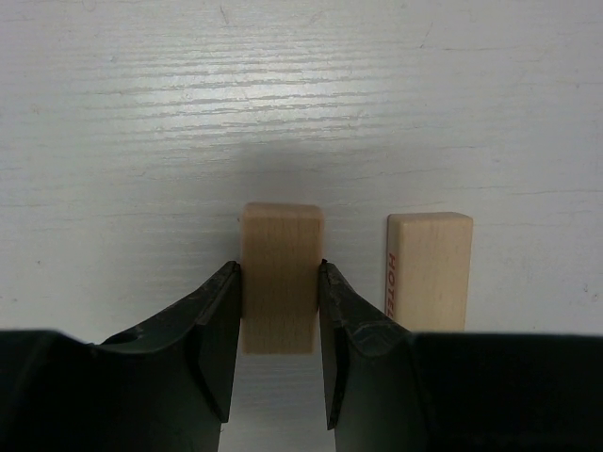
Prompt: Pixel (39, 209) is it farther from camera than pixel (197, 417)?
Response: yep

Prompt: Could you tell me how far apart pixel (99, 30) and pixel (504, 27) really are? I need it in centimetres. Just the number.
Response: 15.0

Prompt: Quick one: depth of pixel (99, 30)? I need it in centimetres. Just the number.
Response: 13.0

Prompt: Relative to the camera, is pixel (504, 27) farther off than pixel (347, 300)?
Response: yep

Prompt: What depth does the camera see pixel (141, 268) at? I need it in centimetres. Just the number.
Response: 15.1

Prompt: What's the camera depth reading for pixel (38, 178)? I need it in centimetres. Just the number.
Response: 14.0

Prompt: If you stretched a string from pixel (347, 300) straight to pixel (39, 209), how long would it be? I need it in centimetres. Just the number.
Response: 12.4

